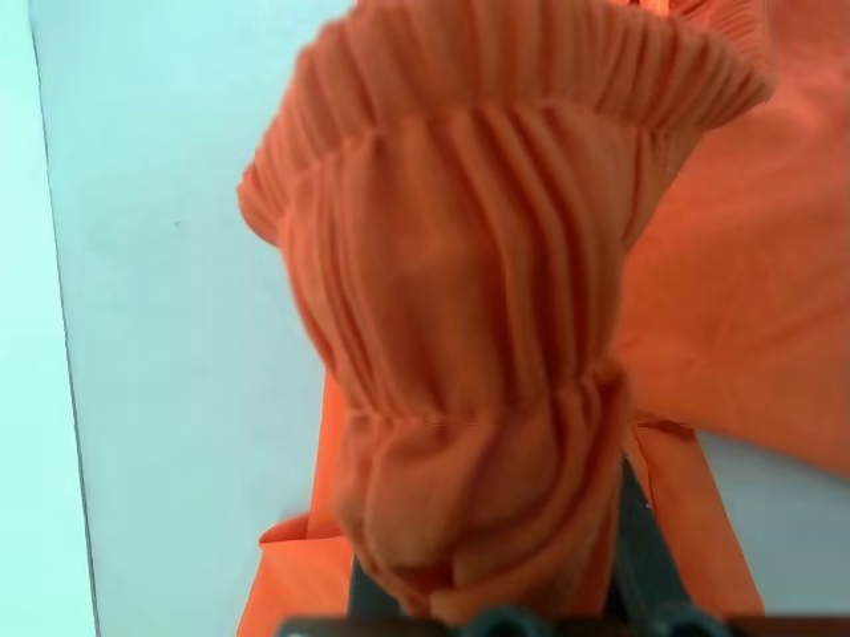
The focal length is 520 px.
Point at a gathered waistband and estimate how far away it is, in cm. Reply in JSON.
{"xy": [466, 264], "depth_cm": 5.8}
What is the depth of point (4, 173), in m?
0.327
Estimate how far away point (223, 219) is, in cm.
25.8
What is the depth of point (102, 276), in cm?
27.1
